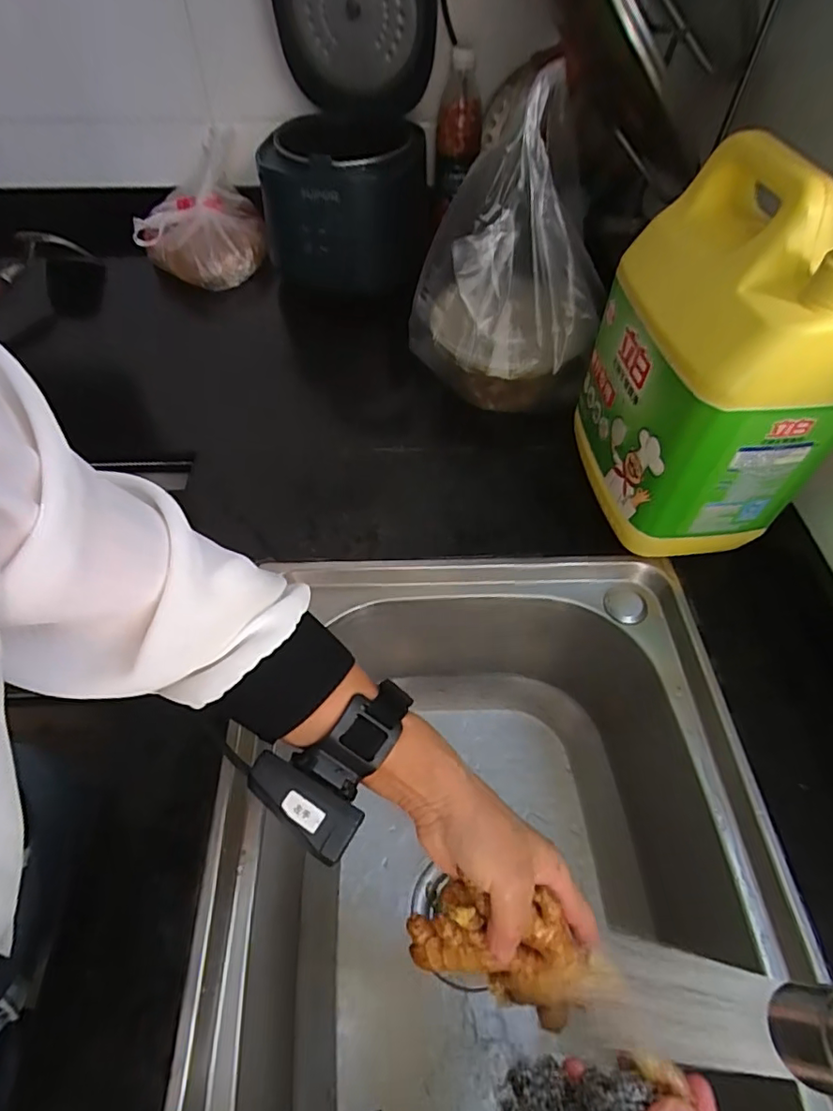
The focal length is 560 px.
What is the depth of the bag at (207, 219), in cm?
75.1
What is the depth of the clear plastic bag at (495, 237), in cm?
54.1
